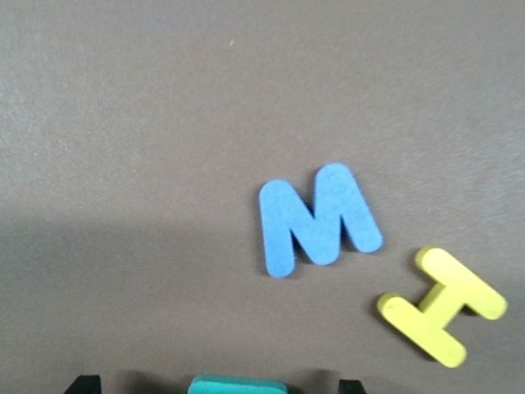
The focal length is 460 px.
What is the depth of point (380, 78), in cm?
15.2
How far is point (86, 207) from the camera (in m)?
0.159
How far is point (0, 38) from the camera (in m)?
0.158
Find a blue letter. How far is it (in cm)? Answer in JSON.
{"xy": [341, 205], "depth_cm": 14.6}
